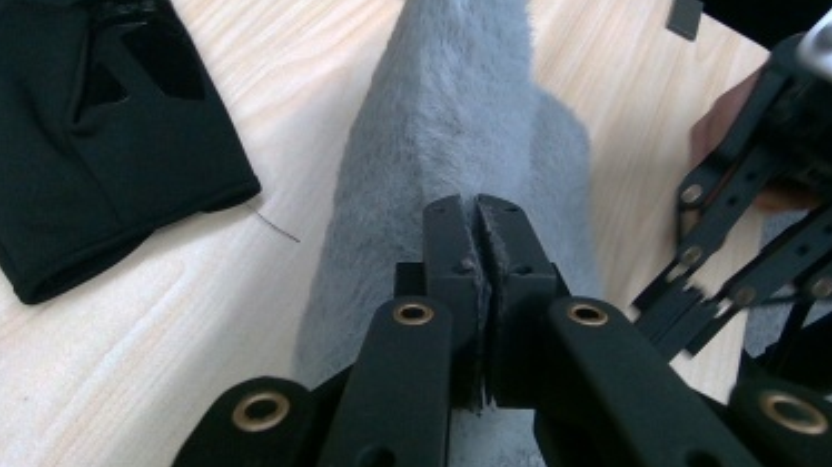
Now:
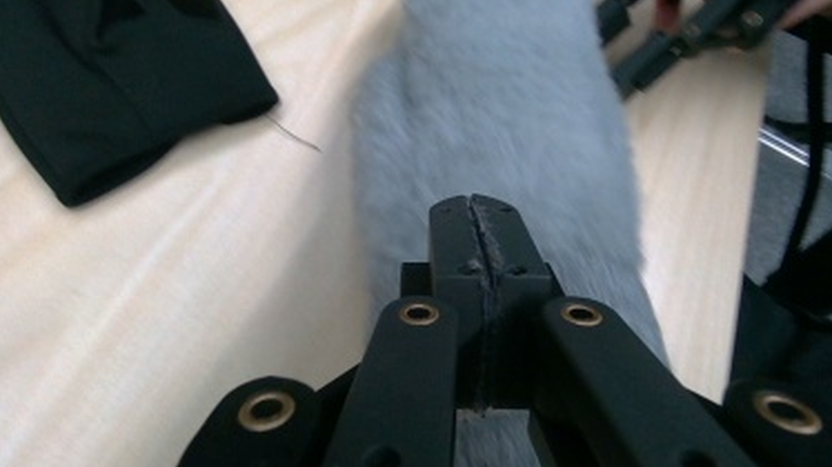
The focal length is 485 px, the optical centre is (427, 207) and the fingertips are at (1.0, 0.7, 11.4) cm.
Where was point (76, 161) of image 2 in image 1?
[39, 255]
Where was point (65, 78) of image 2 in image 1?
[37, 164]
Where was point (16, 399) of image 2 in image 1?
out of view
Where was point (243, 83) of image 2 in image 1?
[224, 167]
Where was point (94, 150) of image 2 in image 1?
[59, 243]
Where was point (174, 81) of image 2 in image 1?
[151, 168]
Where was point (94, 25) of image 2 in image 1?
[73, 106]
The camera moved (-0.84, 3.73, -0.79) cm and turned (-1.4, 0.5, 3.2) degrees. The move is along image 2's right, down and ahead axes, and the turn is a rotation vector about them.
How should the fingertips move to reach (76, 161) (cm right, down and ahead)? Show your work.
Same point in image 1: (39, 255)
Lens distortion: small
With the camera's turn undone = (39, 255) rotated by (1.4, -0.5, -3.2) degrees = (36, 265)
Parallax in y = 265 - 161 = 104 px
Pixels from centre = 265 - 207 = 58 px
Depth = (focal length * move down - pixels from centre * move ahead) / parallax = (485 * 3.73 - 58 * (-0.79)) / 104 = (1809.05 - (-45.82)) / 104 = 1854.87 / 104 = 17.8 cm
Right of the camera = (x - centre x) * depth / focal length = (76 - 427) * 17.8 / 485 = -12.9 cm
Down from the camera = (y - centre y) * depth / focal length = (161 - 207) * 17.8 / 485 = -1.7 cm
Offset = (right, down, depth) - fingertips = (-12.9, -1.7, 17.8) - (1.0, 0.7, 11.4) = (-13.9, -2.4, 6.4) cm
Between the fingers? no
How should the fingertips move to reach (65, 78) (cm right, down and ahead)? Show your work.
Same point in image 1: (37, 164)
Lens distortion: small
With the camera's turn undone = (37, 164) rotated by (1.4, -0.5, -3.2) degrees = (27, 174)
Parallax in y = 174 - 78 = 96 px
Pixels from centre = 174 - 207 = -33 px
Depth = (focal length * move down - pixels from centre * move ahead) / parallax = (485 * 3.73 - (-33) * (-0.79)) / 96 = (1809.05 - 26.07) / 96 = 1782.98 / 96 = 18.6 cm
Right of the camera ~ -14.1 cm
Down from the camera ~ -5.0 cm
Offset = (right, down, depth) - fingertips = (-14.1, -5.0, 18.6) - (1.0, 0.7, 11.4) = (-15.1, -5.7, 7.2) cm
Between the fingers? no
